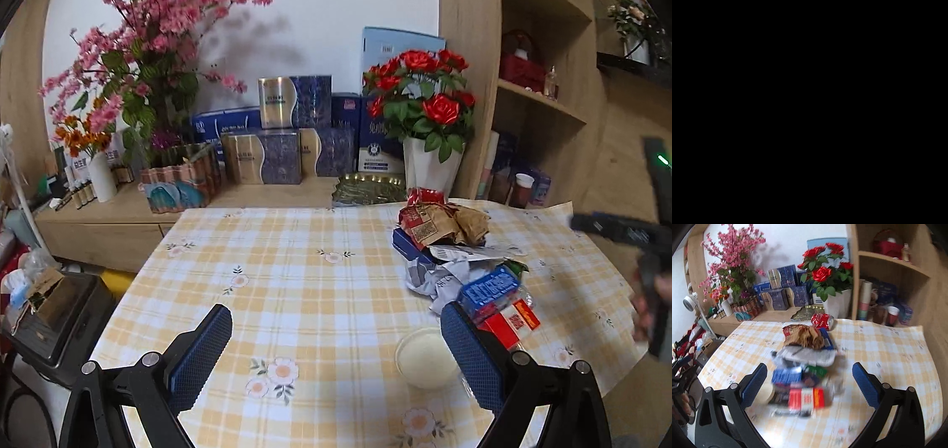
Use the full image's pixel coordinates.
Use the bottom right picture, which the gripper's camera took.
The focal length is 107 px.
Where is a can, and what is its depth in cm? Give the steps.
Location: (823, 321)
Edge pixels: (811, 319), (833, 323)
Apparent size = √((833 - 811)² + (323 - 319)²) = 22 px
Actual size ≈ 10.5 cm
Distance = focal length × actual size / apparent size = 107 × 10.5 / 22 = 51.1 cm
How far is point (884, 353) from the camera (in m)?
0.339
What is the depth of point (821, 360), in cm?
26.0
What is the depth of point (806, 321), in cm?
58.3
